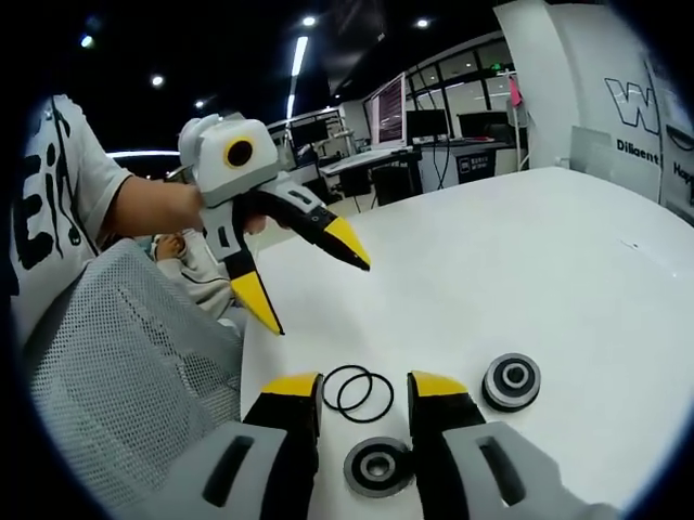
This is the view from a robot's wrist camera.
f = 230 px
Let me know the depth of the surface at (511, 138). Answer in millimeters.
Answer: about 1733 mm
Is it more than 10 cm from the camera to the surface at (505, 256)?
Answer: yep
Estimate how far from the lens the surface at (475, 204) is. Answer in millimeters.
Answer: about 422 mm
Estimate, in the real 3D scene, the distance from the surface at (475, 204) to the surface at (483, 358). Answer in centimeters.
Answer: about 36.7 cm
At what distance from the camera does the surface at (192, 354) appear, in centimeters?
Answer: about 16.4 cm
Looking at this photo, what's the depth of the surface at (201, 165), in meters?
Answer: about 0.136 m
